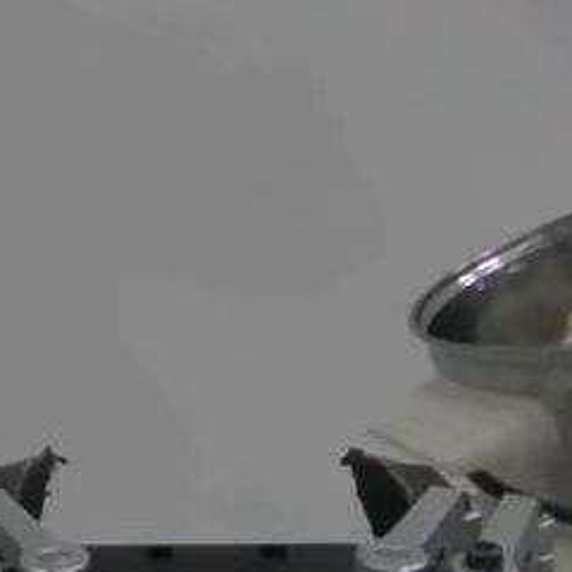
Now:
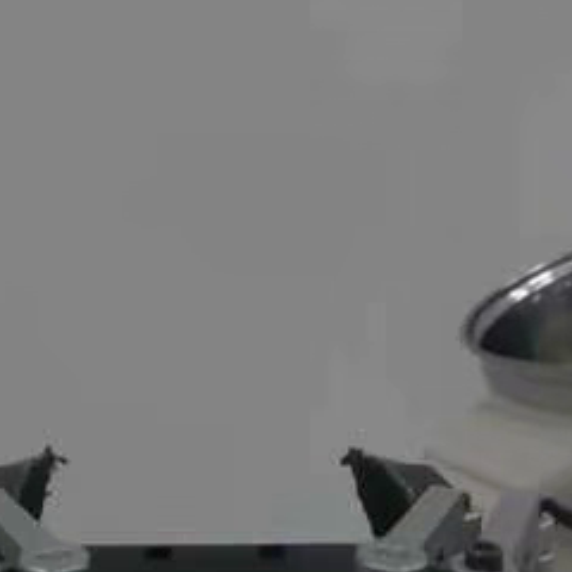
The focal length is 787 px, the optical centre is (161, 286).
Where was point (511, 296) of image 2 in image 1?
[459, 282]
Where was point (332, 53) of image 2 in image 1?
[296, 43]
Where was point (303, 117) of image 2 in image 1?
[269, 107]
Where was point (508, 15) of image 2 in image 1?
[467, 4]
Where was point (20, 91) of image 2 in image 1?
out of view
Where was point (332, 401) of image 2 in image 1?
[301, 382]
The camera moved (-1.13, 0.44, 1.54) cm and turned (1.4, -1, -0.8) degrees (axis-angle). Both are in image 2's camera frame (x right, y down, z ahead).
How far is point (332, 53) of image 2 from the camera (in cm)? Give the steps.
Match in image 1: (296, 43)
Lens distortion: small
Without the rotation = (296, 43) rotated by (-1.4, 1, 0.8) degrees = (312, 65)
Shift in x = 312 - 332 = -20 px
Pixels from centre = 312 - 161 = 151 px
Depth = (focal length · move right - pixels from centre · move ahead) / shift = (787 · (-1.13) - 151 · 1.54) / (-20) = (-889.31 - 232.54) / (-20) = -1121.85 / (-20) = 56.1 cm
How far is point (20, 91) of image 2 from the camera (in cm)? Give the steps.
Match in image 1: out of view, so can't triangulate
Depth by eye ≈ 55.9 cm
